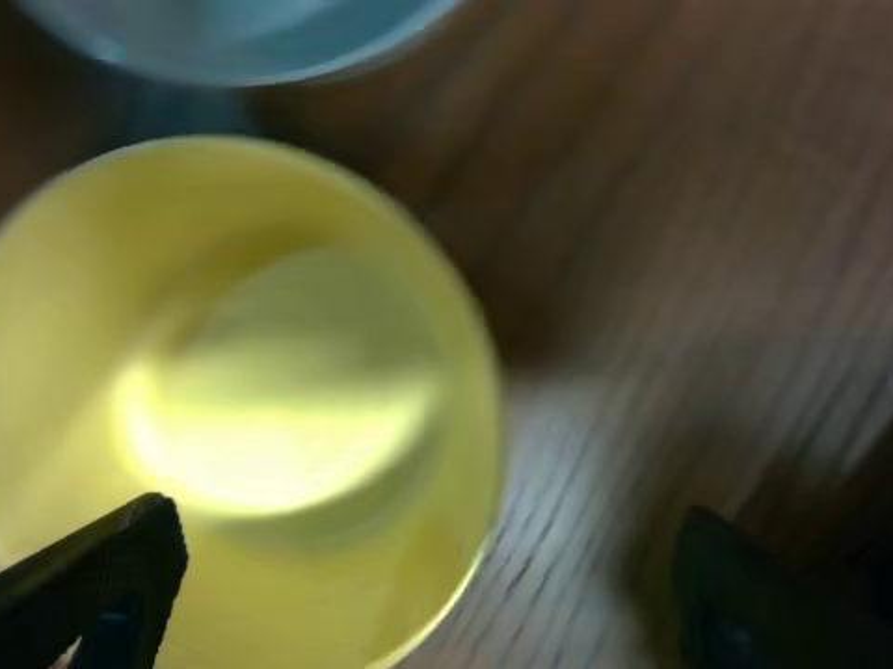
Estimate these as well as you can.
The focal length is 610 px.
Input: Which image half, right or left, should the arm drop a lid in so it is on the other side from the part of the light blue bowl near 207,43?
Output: right
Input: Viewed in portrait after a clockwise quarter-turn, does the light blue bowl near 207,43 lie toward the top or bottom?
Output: top
